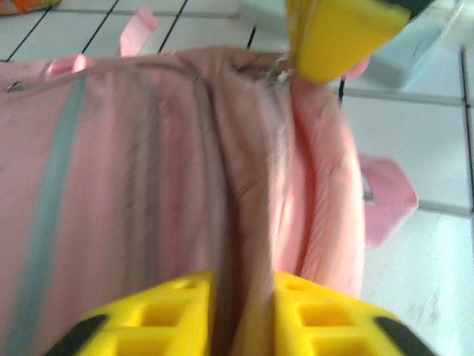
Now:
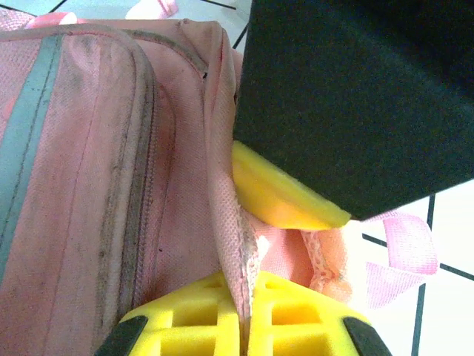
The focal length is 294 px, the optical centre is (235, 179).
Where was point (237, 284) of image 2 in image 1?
moved
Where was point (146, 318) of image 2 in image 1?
on the gripper
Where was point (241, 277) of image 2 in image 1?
moved
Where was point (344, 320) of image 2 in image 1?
on the gripper
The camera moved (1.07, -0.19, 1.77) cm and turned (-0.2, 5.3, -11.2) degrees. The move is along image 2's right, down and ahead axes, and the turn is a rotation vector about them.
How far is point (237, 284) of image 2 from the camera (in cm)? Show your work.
In image 1: it moved, so can't triangulate
Depth ≈ 7.1 cm
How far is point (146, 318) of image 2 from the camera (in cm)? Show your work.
In image 1: it moves with the camera, so can't triangulate
Depth ≈ 6.4 cm
